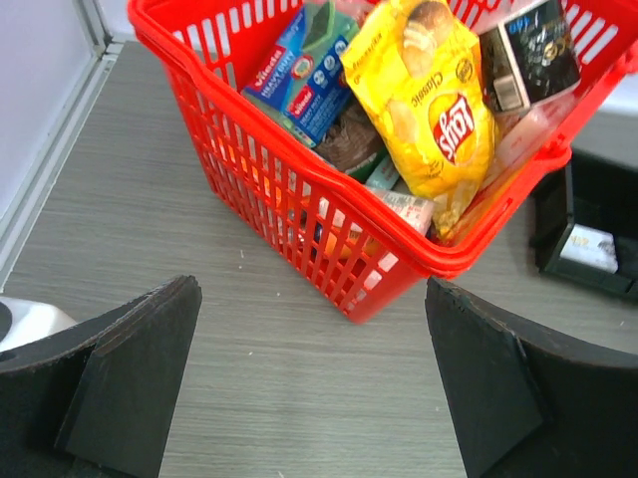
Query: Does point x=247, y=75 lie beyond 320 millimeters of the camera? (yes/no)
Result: yes
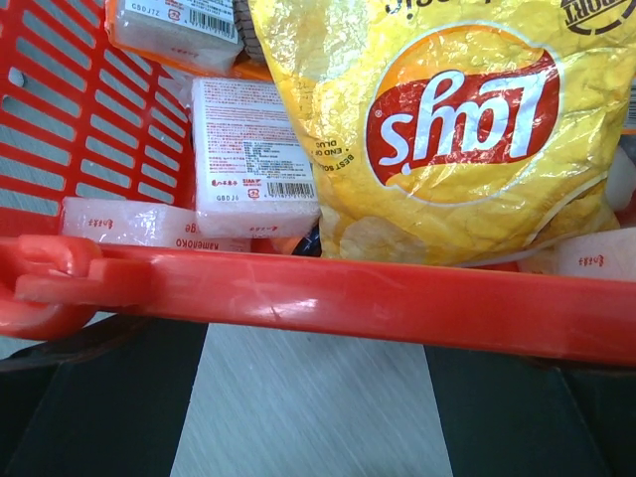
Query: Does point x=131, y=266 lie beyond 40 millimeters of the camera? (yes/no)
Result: yes
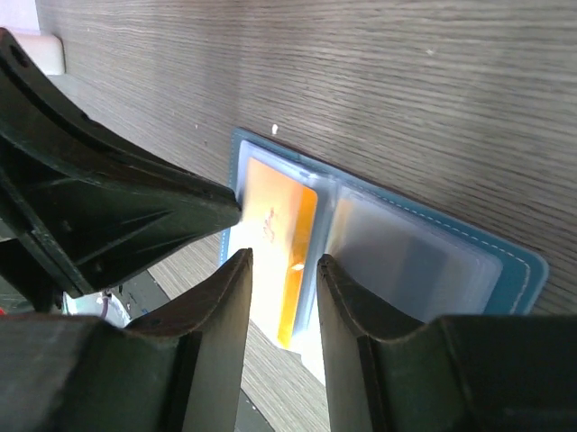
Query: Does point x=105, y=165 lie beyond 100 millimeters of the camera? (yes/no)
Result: yes
